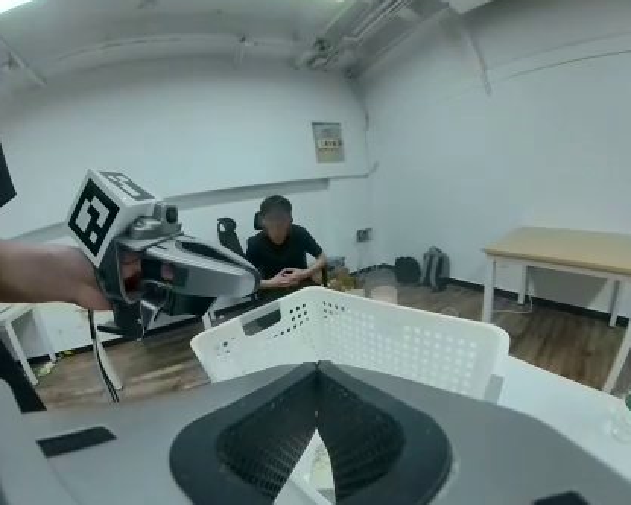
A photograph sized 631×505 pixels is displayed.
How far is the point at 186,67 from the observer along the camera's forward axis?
203.4 centimetres

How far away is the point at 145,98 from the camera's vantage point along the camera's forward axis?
1912 millimetres

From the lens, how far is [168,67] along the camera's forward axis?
1.944 meters

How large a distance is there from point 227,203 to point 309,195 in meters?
1.045

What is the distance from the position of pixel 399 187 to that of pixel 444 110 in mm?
1128

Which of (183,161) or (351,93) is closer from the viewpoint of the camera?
(183,161)

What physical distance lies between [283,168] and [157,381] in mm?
2586

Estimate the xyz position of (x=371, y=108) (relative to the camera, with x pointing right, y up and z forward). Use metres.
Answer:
(0.806, 2.066, 2.958)

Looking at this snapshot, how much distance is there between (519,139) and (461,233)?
3.747ft

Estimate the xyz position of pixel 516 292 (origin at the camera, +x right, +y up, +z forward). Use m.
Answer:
(2.014, -0.404, 1.871)

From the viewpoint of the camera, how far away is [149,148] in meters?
2.048

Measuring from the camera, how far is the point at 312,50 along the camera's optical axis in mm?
2260

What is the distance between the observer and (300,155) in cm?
280.7

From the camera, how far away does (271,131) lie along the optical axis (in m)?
2.604

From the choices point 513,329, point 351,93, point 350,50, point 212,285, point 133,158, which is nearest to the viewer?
point 212,285

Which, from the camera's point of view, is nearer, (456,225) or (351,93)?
(456,225)

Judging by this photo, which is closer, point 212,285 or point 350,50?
point 212,285

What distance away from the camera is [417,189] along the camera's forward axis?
270.1 cm

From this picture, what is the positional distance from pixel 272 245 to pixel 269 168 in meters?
1.475

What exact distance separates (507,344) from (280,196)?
55.52 inches

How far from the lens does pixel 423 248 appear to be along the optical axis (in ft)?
9.274

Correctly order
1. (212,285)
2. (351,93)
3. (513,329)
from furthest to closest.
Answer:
1. (351,93)
2. (513,329)
3. (212,285)

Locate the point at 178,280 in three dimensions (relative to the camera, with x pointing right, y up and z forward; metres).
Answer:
(-0.119, -0.024, 0.183)
